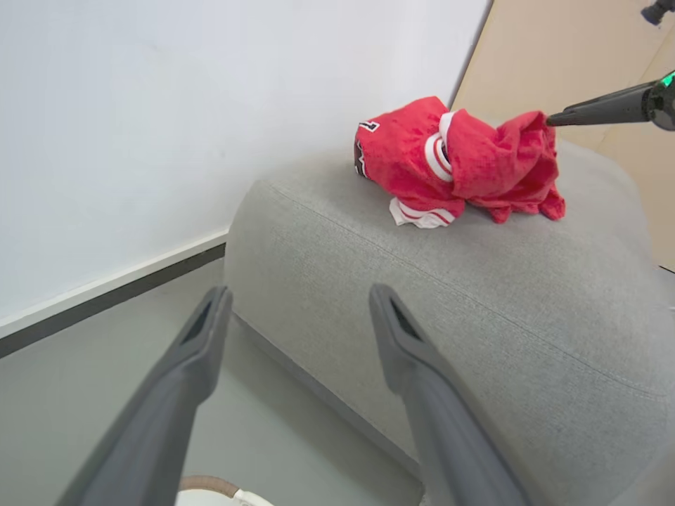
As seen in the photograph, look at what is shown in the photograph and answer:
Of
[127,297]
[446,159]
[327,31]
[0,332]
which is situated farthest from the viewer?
[327,31]

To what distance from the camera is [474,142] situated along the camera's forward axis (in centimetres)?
36.0

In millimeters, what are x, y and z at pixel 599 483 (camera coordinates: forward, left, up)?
(328, -246, -217)

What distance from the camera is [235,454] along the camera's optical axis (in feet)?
1.533

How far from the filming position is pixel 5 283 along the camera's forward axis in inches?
16.80

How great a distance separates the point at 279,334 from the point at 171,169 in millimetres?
357

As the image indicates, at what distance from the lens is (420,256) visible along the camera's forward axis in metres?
0.390

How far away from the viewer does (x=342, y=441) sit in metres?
0.533

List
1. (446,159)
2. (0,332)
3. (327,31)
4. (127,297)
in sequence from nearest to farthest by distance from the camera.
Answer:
(446,159) < (0,332) < (127,297) < (327,31)

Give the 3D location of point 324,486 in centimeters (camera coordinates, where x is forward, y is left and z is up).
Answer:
(46.9, 1.7, -33.4)

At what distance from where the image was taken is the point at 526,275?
1.244 ft

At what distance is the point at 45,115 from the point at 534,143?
56.6 centimetres

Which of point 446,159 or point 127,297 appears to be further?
point 127,297

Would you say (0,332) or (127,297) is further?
(127,297)

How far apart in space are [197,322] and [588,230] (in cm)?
54.0

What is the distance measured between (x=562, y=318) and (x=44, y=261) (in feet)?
2.212

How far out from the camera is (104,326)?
0.568 m

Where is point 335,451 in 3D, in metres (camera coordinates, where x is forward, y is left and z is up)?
(0.517, 0.003, -0.308)

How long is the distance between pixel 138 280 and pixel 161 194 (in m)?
0.181

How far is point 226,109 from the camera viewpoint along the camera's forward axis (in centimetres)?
62.6

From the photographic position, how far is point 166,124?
21.15 inches

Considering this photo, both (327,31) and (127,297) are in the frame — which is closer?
(127,297)

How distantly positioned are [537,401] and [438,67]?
1.305m
